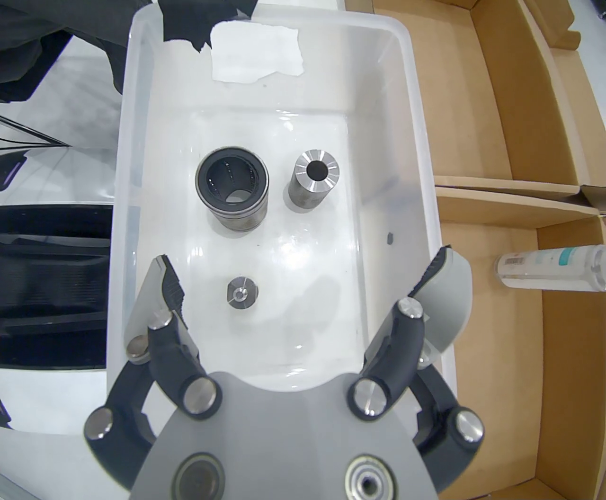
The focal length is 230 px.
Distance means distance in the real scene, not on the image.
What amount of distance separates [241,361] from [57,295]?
1.664ft

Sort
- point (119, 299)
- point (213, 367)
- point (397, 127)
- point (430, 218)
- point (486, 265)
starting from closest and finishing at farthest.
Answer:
point (119, 299), point (430, 218), point (397, 127), point (213, 367), point (486, 265)

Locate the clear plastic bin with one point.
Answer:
(419, 141)

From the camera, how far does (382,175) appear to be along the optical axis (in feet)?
0.654

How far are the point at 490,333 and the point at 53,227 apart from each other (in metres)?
0.817

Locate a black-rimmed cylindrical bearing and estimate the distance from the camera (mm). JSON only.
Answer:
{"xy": [232, 189], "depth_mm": 221}

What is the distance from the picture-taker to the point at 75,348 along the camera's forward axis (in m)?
0.436

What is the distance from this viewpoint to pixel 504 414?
0.226 m

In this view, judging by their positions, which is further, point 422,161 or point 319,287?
point 319,287

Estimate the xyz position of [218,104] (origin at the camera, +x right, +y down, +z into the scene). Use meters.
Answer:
(-0.080, -0.139, 0.232)

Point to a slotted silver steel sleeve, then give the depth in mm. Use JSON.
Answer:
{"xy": [314, 182], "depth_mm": 188}

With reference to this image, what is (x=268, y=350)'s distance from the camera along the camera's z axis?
0.710 ft

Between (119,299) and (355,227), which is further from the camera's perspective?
(355,227)

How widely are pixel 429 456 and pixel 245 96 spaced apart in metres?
0.278

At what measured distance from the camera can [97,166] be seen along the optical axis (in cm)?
44.5

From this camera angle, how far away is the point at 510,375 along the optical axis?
9.19 inches

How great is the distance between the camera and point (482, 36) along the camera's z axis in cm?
29.0

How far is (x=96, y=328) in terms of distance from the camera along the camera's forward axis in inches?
18.99

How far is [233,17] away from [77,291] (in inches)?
23.23

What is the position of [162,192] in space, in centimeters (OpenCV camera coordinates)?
(-13.1, -4.5, 22.0)

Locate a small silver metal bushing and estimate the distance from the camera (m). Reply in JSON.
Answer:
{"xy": [241, 294], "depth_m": 0.172}
